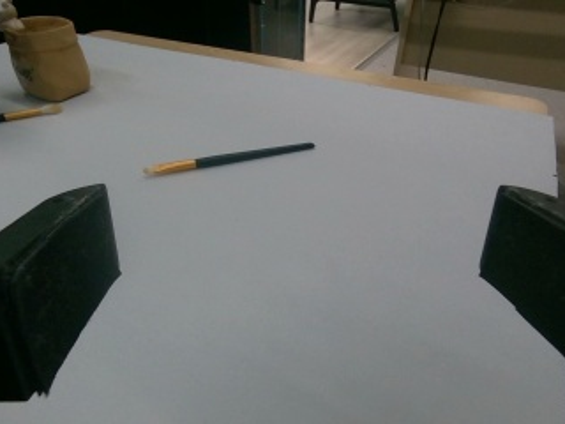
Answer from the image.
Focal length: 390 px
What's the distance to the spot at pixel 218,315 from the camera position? It's roughly 21.4cm from the lens.
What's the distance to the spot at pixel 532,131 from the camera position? It's roughly 37.2cm from the lens.
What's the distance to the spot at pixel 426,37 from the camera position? It's roughly 146.7cm from the lens.
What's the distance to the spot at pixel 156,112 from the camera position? It's roughly 42.1cm from the lens.
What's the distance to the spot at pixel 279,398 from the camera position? It's roughly 17.7cm from the lens.
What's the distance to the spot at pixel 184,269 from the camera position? It's roughly 24.0cm from the lens.
